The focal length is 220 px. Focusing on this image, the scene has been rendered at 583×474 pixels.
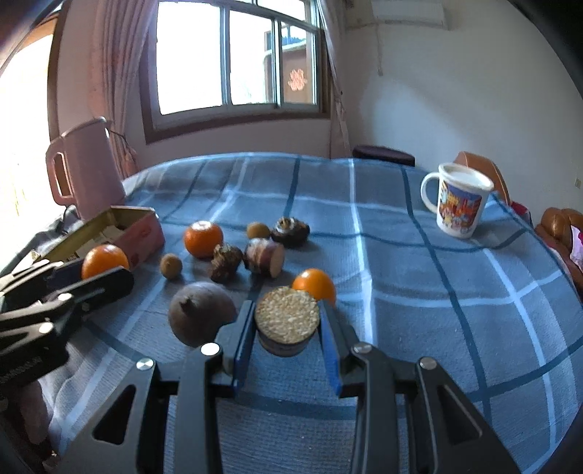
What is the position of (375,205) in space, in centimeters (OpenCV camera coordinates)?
(15.3, -7.4, 35.0)

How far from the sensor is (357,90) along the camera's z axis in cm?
196.5

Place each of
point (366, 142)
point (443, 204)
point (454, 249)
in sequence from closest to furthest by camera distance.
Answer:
point (454, 249) → point (443, 204) → point (366, 142)

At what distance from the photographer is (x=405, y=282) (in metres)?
0.204

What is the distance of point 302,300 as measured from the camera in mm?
113

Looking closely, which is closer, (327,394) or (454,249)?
(327,394)

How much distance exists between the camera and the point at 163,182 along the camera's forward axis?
17.12 inches

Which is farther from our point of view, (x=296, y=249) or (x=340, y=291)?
(x=296, y=249)

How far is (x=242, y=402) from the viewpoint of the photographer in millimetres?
119

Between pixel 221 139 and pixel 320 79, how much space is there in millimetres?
1395

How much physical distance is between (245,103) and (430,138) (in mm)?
1841

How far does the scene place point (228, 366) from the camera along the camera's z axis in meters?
0.072

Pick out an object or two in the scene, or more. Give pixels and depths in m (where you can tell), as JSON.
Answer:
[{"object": "blue plaid bench", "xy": [400, 277], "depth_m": 0.211}, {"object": "mug", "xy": [457, 199], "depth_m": 0.244}, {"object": "window", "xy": [233, 55]}, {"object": "brown bulb", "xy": [202, 317], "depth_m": 0.131}, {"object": "pink jug", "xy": [87, 164]}, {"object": "small orange", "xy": [314, 284], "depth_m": 0.172}]

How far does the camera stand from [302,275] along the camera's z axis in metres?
0.181

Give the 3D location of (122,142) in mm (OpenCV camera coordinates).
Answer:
(-790, -524, 777)

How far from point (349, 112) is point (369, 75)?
0.545 metres

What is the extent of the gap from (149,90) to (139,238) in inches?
45.86

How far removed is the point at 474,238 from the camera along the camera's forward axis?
10.36 inches
